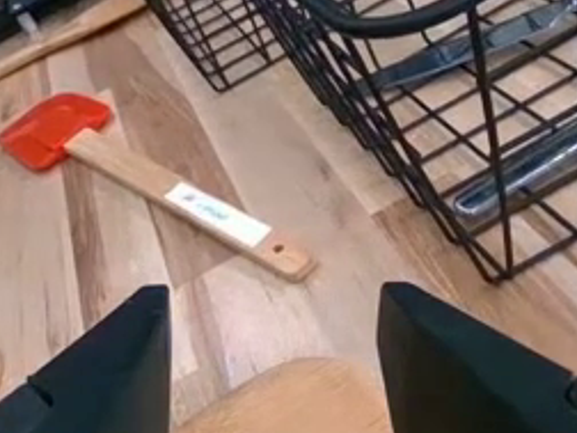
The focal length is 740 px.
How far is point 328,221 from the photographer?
32.4 cm

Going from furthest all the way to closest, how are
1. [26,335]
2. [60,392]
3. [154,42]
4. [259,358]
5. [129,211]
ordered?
[154,42] > [129,211] > [26,335] > [259,358] > [60,392]

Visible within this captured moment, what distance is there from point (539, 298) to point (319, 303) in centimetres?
7.9

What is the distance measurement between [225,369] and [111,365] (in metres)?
0.21

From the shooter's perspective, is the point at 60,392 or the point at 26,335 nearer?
the point at 60,392

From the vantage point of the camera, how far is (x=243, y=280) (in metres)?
0.32

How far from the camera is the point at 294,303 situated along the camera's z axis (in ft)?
0.97

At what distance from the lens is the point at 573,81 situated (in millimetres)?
327

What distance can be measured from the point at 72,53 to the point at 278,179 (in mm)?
316

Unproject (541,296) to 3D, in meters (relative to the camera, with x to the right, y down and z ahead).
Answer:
(0.083, 0.026, 0.255)

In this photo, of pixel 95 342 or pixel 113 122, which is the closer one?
pixel 95 342

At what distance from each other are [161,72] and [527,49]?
0.25m

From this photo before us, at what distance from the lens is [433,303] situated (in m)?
0.10

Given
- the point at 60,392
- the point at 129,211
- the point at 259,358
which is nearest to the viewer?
the point at 60,392

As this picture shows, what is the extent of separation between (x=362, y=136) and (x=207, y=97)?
134mm

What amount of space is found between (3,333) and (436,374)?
30.8cm

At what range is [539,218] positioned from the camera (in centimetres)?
27.8

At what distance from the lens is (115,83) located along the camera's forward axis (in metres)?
0.52

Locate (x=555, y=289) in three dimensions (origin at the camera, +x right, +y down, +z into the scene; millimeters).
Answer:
(87, 24, 255)

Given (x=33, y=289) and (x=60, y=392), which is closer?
(x=60, y=392)

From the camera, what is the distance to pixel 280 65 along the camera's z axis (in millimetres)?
443

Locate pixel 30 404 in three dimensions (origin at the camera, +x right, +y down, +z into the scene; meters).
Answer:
(-0.024, 0.017, 0.067)

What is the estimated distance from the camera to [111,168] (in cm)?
41.6
